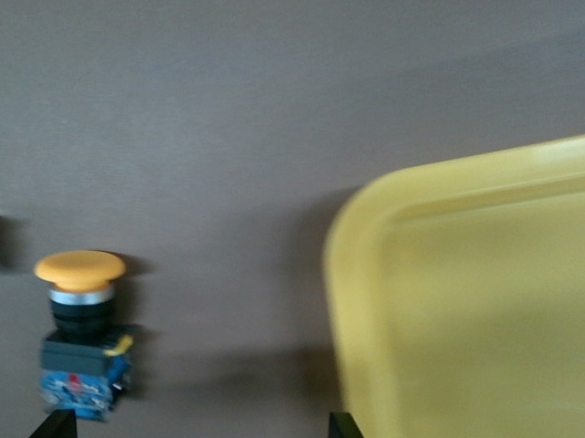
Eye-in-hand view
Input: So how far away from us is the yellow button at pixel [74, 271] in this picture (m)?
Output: The camera is 0.192 meters from the yellow button at pixel [74, 271].
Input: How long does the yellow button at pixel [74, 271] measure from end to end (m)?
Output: I'd put the yellow button at pixel [74, 271] at 0.040 meters.
